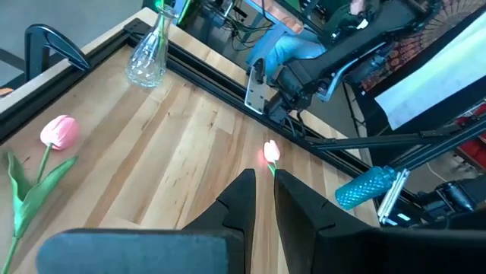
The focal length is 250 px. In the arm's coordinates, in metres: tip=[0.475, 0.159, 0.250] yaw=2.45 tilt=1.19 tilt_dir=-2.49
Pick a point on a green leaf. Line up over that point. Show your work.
Green leaf: at (26, 209)
Spot straight below the gripper: below the picture
Error right in the picture ≈ -0.139 m
Error up in the picture ≈ 0.063 m
Picture right, in the arm's axes = (cos(yaw), sin(yaw)) = (cos(2.45), sin(2.45)) = (-0.770, 0.638)
Picture up, in the arm's axes = (-sin(yaw), cos(yaw)) = (-0.638, -0.770)
Move = error right * picture right + error up * picture up = -0.139 * (-0.770, 0.638) + 0.063 * (-0.638, -0.770) = (0.067, -0.137) m
Target = tip + move = (0.475, 0.159) + (0.067, -0.137) = (0.542, 0.022) m
Distance to move = sqrt(0.067^2 + (-0.137)^2) = 0.153 m
Lined up to begin with (within 0.02 m)? 0.153 >= 0.02, so no
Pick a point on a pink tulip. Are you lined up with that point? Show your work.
Pink tulip: at (59, 133)
Spot straight below the gripper: below the picture
Error right in the picture ≈ -0.153 m
Error up in the picture ≈ 0.156 m
Picture right, in the arm's axes = (cos(yaw), sin(yaw)) = (cos(2.45), sin(2.45)) = (-0.770, 0.638)
Picture up, in the arm's axes = (-sin(yaw), cos(yaw)) = (-0.638, -0.770)
Move = error right * picture right + error up * picture up = -0.153 * (-0.770, 0.638) + 0.156 * (-0.638, -0.770) = (0.018, -0.218) m
Target = tip + move = (0.475, 0.159) + (0.018, -0.218) = (0.493, -0.059) m
Distance to move = sqrt(0.018^2 + (-0.218)^2) = 0.219 m
Lined up (within 0.02 m)? 0.219 >= 0.02, so no
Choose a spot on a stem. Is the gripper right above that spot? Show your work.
Stem: at (49, 147)
Spot straight below the gripper: below the picture
Error right in the picture ≈ -0.156 m
Error up in the picture ≈ 0.141 m
Picture right, in the arm's axes = (cos(yaw), sin(yaw)) = (cos(2.45), sin(2.45)) = (-0.770, 0.638)
Picture up, in the arm's axes = (-sin(yaw), cos(yaw)) = (-0.638, -0.770)
Move = error right * picture right + error up * picture up = -0.156 * (-0.770, 0.638) + 0.141 * (-0.638, -0.770) = (0.030, -0.208) m
Target = tip + move = (0.475, 0.159) + (0.030, -0.208) = (0.505, -0.049) m
Distance to move = sqrt(0.030^2 + (-0.208)^2) = 0.210 m
Lined up (within 0.02 m)? 0.210 >= 0.02, so no
